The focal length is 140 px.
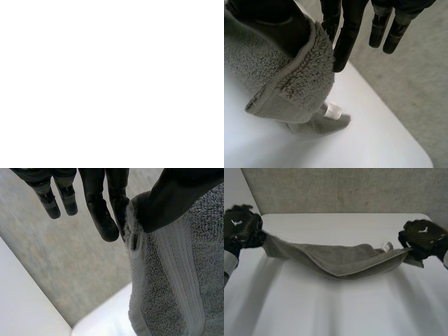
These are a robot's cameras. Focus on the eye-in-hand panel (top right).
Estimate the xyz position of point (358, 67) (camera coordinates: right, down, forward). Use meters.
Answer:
(0.132, -0.084, 0.765)

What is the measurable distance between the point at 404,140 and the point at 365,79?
0.343 m

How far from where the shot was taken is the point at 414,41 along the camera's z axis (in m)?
0.600

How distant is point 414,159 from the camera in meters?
0.535

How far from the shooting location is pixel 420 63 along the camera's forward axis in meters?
0.597

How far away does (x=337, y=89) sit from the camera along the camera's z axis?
54.1 cm

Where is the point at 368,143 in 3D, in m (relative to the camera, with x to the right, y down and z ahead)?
(0.111, 0.200, 0.448)

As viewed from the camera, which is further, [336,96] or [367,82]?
[367,82]

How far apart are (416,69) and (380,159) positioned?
0.416m

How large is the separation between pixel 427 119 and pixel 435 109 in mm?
56

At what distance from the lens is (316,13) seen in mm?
880

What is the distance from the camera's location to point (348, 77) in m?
0.655

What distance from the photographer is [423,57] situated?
1.934 ft

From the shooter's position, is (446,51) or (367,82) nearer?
(446,51)

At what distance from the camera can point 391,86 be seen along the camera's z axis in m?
0.680

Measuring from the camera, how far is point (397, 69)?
65.4cm

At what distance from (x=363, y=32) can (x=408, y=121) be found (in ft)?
1.623

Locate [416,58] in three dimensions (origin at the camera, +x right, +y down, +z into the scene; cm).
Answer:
(35.9, -10.9, 60.5)

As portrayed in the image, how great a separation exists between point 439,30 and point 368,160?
0.560m

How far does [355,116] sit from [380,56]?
0.355m
